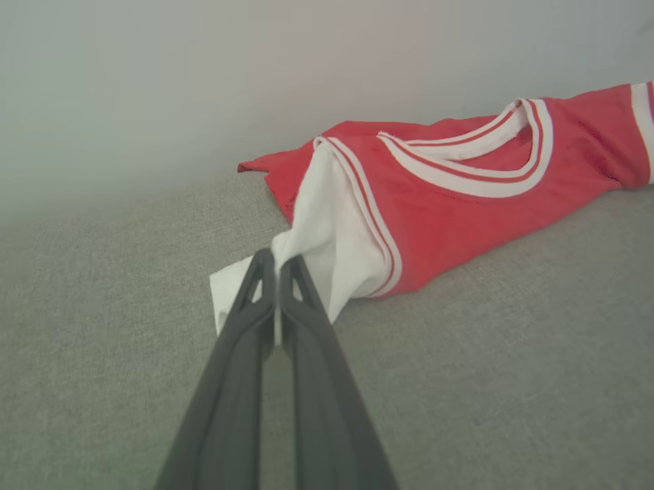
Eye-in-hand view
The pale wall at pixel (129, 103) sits 0.360 metres from the camera.
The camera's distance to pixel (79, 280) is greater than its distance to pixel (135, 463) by 0.065 metres.
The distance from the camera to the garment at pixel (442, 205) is 0.240 metres.
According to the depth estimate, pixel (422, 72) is 0.459 metres from the camera.
